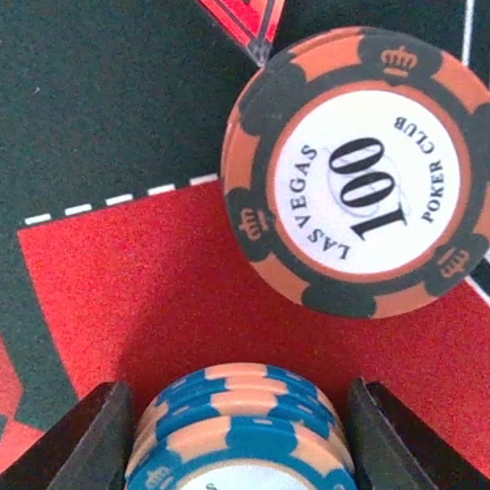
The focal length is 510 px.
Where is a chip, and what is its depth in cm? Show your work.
Position in the image: (368, 169)
Opposite edges: (321, 39), (414, 309)
Apparent size = √((414 − 321)² + (309 − 39)²) = 286 px
True size ≈ 4.1 cm
Depth = focal length × true size ÷ apparent size = 510 × 4.1 ÷ 286 = 7.3 cm
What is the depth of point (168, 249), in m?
0.091
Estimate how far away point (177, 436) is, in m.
0.077
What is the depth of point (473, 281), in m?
0.091
